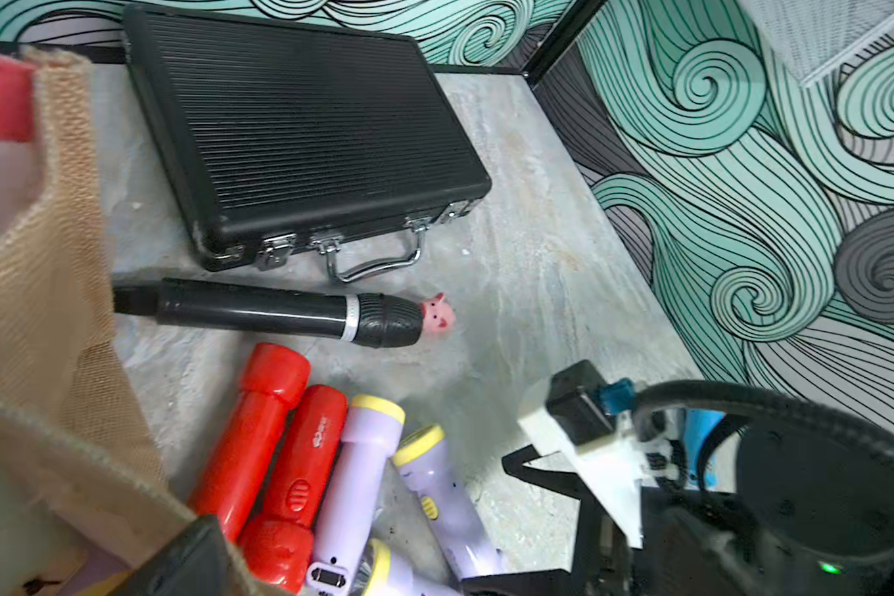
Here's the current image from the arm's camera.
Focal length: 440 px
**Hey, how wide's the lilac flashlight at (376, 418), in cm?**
About 3.5 centimetres

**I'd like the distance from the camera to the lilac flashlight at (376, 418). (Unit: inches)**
About 13.0 inches

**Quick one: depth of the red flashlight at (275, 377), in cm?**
About 30.9 centimetres

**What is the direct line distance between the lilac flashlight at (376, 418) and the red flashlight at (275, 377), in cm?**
About 7.9 centimetres

